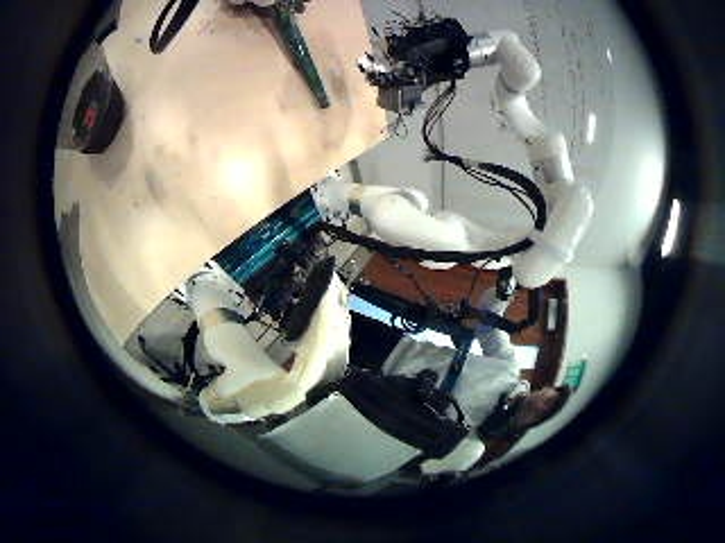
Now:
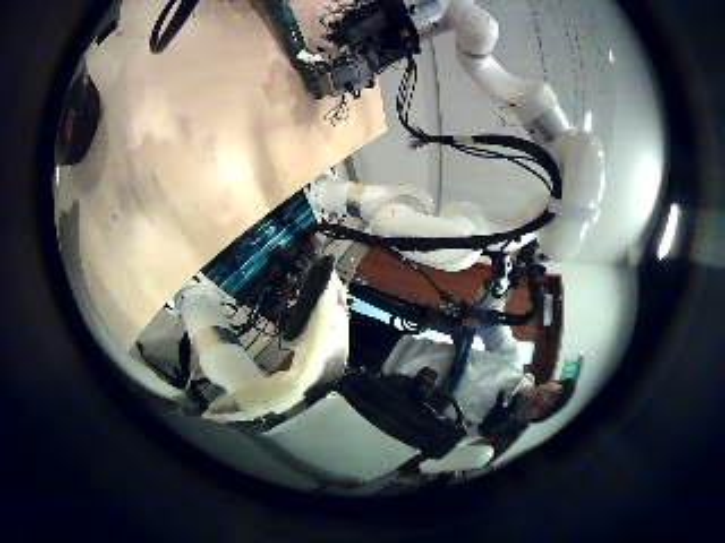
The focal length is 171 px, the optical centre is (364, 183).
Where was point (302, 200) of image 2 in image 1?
[308, 199]
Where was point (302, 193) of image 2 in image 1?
[308, 193]
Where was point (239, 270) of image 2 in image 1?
[247, 261]
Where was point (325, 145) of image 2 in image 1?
[331, 150]
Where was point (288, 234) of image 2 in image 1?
[294, 230]
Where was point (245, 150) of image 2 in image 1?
[259, 152]
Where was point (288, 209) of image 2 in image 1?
[295, 207]
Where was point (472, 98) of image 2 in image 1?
[473, 104]
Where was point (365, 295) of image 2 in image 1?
[367, 294]
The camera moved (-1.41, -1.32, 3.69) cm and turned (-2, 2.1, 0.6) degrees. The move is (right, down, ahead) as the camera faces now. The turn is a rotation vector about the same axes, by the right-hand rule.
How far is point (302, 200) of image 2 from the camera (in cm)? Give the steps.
Same point in image 1: (308, 199)
Lens distortion: small
Corrected for the turn = (308, 199) rotated by (2, -2.1, -0.6) degrees = (301, 194)
Parallax in y = 194 − 200 = -6 px, too small to triangulate
Depth by eye ≈ 45.4 cm
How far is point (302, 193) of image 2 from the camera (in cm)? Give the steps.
Same point in image 1: (308, 193)
Lens distortion: small
Corrected for the turn = (308, 193) rotated by (2, -2.1, -0.6) degrees = (301, 188)
Parallax in y = 188 − 193 = -5 px, too small to triangulate
Depth by eye ≈ 45.1 cm
